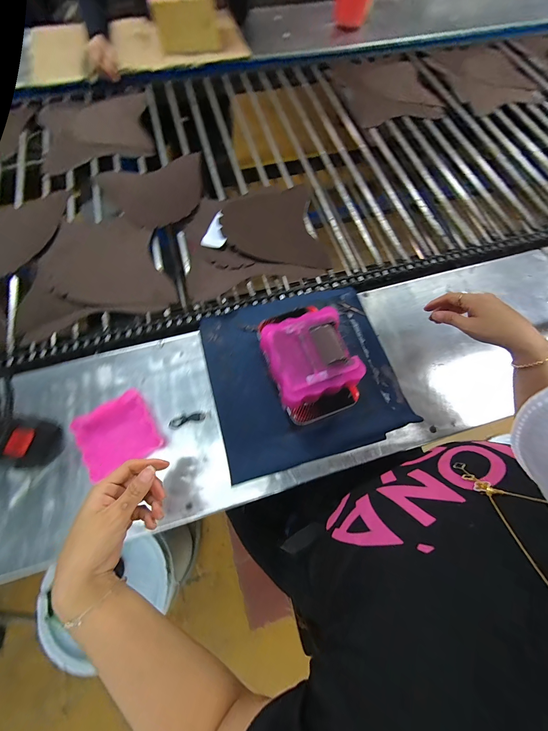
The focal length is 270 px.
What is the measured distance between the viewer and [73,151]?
693 mm

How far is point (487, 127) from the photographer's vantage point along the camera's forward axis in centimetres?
77.0

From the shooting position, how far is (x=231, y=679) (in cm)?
27.4

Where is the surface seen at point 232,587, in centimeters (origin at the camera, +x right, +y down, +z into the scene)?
(-15.3, 82.1, 100.9)

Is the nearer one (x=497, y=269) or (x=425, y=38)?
(x=497, y=269)

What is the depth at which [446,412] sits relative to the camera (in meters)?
0.452

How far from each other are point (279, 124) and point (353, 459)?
0.909 meters

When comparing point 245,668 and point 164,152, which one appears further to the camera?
point 245,668

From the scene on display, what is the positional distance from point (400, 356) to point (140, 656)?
520 millimetres

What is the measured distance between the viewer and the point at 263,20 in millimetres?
925

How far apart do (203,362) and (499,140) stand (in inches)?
39.84

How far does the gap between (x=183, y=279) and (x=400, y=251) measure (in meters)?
0.469

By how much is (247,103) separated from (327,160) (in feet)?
1.111

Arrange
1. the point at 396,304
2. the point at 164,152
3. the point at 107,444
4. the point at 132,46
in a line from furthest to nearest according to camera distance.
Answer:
the point at 132,46
the point at 164,152
the point at 396,304
the point at 107,444

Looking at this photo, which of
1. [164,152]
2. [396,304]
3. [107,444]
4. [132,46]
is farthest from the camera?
[132,46]

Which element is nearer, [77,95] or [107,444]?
[107,444]

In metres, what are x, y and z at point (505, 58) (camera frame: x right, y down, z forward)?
(0.740, -0.979, 0.872)

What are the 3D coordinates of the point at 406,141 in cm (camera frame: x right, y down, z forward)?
(36.0, -60.5, 74.0)

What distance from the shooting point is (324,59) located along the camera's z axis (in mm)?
865

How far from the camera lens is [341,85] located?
0.823 m

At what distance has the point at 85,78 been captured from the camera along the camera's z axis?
2.530 feet

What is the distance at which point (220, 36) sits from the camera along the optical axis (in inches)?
32.10

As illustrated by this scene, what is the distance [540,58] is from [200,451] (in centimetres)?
153.8
